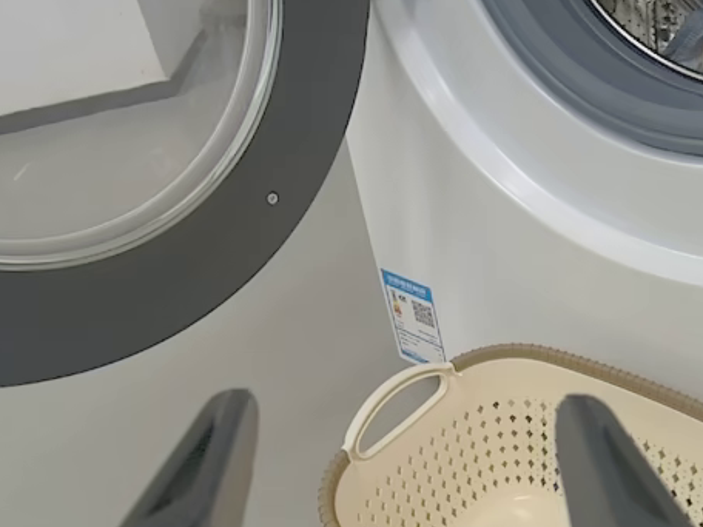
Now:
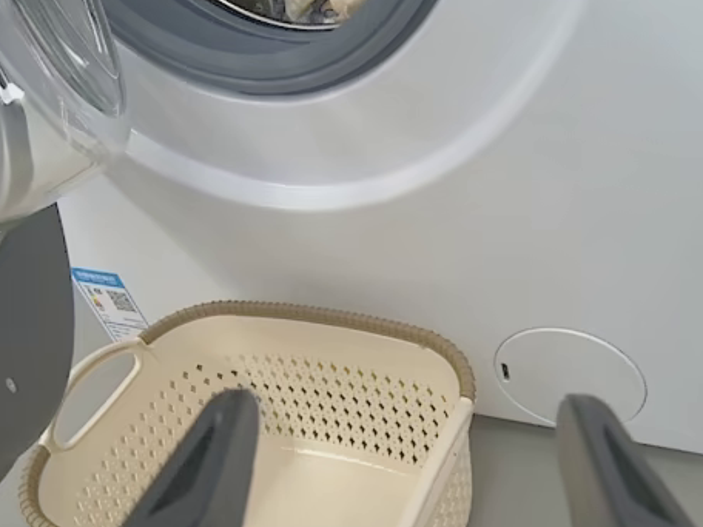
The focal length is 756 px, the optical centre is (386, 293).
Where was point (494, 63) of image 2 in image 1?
out of view
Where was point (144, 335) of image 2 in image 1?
[455, 360]
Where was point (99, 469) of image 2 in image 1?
[387, 482]
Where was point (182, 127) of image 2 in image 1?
[556, 163]
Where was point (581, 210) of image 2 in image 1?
out of view
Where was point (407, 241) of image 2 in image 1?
out of view
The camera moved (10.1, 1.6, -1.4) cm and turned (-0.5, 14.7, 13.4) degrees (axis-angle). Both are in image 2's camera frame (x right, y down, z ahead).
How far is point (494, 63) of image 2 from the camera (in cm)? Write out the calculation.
In image 1: out of view, so can't triangulate
Depth ≈ 39.8 cm
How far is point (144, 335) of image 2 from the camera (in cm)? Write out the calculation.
In image 1: (455, 360)
Lens distortion: small
Corrected for the turn = (455, 360) rotated by (0.5, -14.7, -13.4) degrees = (275, 359)
Shift in x = 275 − 144 = 131 px
Pixels from centre = 275 − 386 = -111 px
Depth = (focal length × move right − pixels from centre × move ahead) ÷ shift = (756 × 10.1 − (-111) × (-1.4)) ÷ 131 = (7635.6 − 155.4) ÷ 131 = 7480.2 ÷ 131 = 57.1 cm
